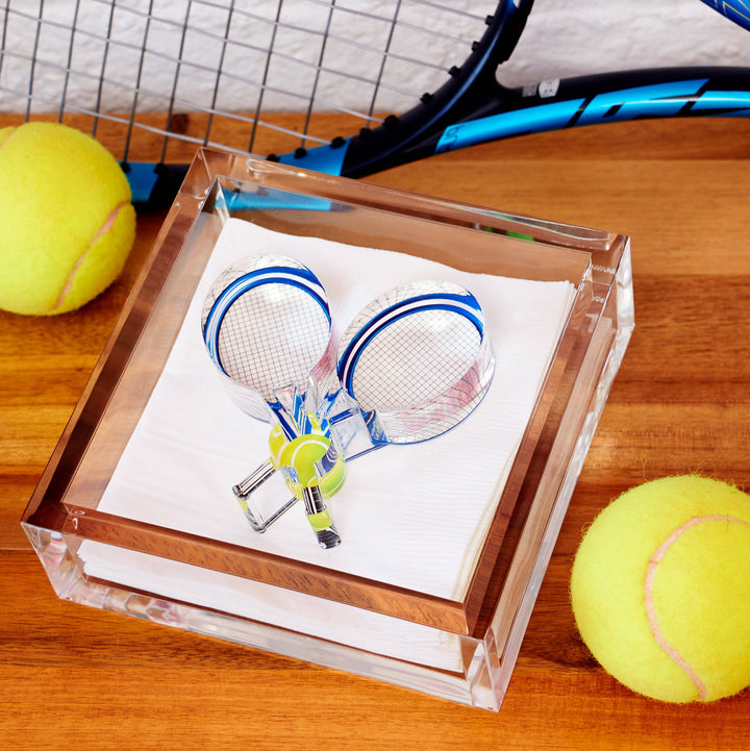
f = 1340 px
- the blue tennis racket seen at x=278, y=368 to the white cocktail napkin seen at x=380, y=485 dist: 4.9 centimeters
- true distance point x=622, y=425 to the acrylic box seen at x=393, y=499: 9.1 centimeters
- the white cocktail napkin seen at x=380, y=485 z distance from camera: 41.5 centimeters
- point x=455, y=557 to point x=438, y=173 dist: 17.4 centimeters
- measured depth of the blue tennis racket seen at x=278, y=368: 42.0 centimeters
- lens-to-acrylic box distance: 41.3 centimeters
